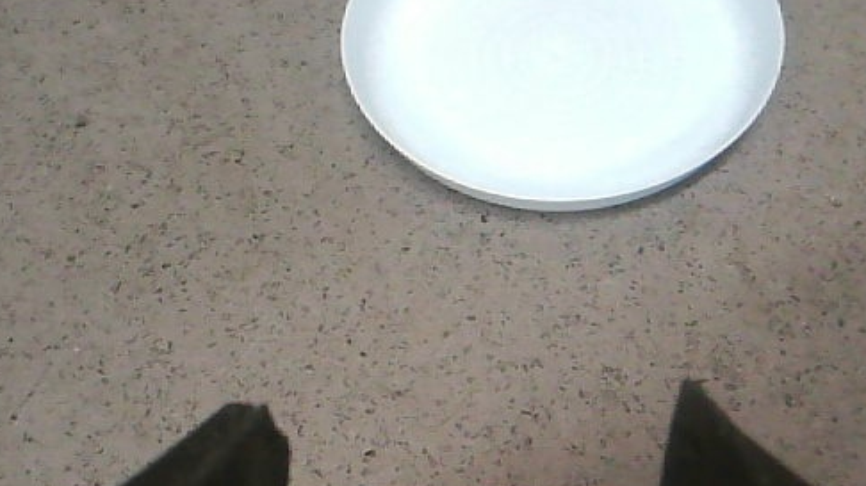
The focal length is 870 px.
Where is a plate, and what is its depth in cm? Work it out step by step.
Pixel: (562, 45)
Opposite edges: (341, 46), (783, 46)
Span in the image = 783 - 341 = 442 px
True span ~ 18.2 cm
Depth = focal length * true span / span in the image = 870 * 18.2 / 442 = 35.8 cm
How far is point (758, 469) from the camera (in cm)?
9.5
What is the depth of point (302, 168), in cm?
36.1
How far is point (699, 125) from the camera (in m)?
0.352
